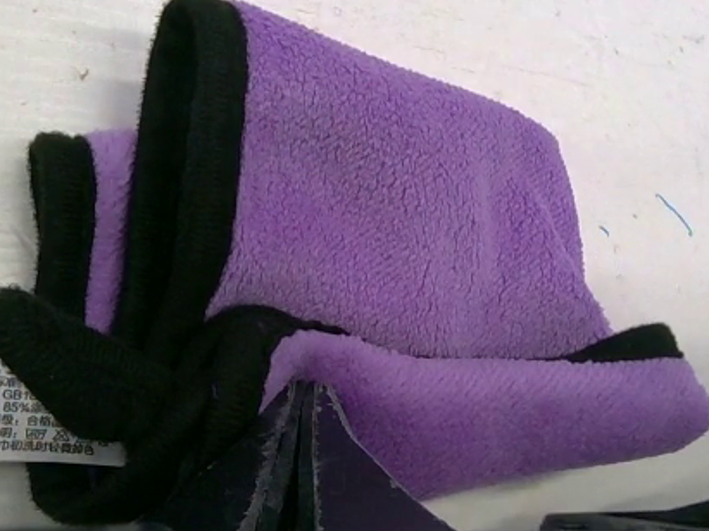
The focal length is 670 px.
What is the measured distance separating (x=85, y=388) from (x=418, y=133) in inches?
3.82

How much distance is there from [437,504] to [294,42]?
0.398ft

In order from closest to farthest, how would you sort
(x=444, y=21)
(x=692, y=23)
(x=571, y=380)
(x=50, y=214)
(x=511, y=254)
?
(x=50, y=214) < (x=571, y=380) < (x=511, y=254) < (x=444, y=21) < (x=692, y=23)

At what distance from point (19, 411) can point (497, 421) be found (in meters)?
0.099

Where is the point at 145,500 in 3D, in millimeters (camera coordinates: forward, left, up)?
(120, 38, -43)

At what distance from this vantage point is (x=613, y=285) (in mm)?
232

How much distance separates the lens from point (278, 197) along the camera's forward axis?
14.4 cm

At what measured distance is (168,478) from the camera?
0.121 meters

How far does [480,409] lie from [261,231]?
0.207ft

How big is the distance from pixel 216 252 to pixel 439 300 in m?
0.060

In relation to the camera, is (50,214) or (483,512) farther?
(483,512)

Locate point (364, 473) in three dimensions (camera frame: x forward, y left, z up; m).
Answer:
(0.095, -0.001, -0.030)

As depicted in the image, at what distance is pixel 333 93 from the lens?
15.1cm

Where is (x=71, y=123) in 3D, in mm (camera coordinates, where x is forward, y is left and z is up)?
(149, 63, 32)

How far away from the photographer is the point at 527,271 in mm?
183

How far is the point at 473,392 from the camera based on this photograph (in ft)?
0.499

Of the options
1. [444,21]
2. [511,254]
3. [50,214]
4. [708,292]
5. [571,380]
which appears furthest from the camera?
[708,292]

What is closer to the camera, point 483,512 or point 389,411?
point 389,411

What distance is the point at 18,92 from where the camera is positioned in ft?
0.473

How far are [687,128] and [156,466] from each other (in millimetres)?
250

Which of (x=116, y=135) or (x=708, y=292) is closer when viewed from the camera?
(x=116, y=135)

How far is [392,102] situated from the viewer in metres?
0.162

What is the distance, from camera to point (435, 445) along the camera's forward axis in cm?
15.2
